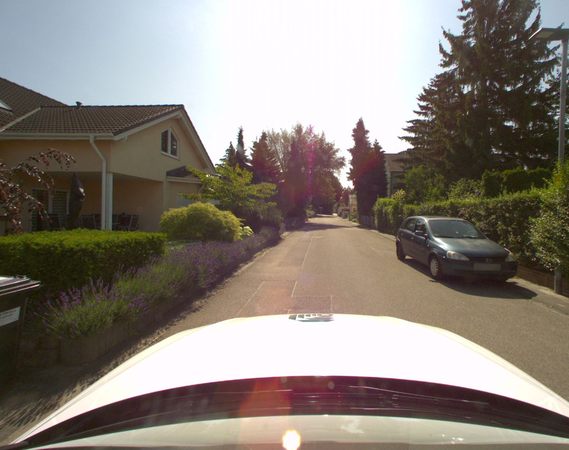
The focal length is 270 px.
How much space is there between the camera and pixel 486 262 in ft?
17.3

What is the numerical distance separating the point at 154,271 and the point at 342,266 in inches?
185

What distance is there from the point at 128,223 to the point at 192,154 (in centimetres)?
564

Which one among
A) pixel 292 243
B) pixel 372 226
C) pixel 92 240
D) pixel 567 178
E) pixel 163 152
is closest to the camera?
pixel 92 240

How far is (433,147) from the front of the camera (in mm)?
20714

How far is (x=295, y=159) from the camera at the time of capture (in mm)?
28200

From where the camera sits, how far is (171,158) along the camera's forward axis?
1392 centimetres

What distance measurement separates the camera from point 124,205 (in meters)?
13.7

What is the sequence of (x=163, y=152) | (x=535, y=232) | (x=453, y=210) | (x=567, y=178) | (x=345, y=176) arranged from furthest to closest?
(x=345, y=176), (x=163, y=152), (x=453, y=210), (x=535, y=232), (x=567, y=178)

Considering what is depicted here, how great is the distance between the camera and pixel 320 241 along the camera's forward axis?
521 inches

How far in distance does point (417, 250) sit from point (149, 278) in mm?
6161

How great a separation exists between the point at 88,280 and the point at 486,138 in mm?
20407

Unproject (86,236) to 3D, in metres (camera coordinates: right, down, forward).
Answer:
(-2.58, 0.14, 3.83)

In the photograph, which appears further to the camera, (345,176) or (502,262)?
(345,176)

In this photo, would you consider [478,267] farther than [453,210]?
No

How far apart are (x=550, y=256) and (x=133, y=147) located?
1336 centimetres

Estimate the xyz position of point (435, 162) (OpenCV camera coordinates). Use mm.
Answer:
(11210, -4584, 19153)

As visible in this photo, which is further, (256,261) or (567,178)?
(256,261)

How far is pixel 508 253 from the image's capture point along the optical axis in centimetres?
540

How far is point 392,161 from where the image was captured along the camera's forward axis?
36.1m

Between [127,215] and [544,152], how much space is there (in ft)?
79.7

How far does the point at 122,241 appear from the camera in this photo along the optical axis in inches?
148

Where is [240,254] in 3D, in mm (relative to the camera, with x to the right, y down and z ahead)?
(-1097, 719, 7101)
